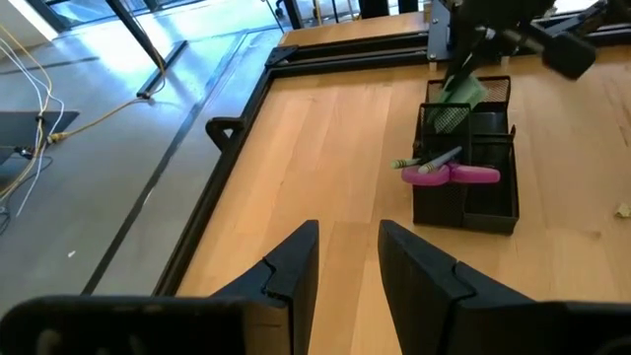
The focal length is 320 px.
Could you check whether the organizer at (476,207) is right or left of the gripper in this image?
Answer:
right
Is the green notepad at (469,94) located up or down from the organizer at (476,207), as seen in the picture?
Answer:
up
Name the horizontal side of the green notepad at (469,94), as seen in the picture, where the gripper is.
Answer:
left
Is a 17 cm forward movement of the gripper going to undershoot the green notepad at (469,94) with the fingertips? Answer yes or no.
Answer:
Yes
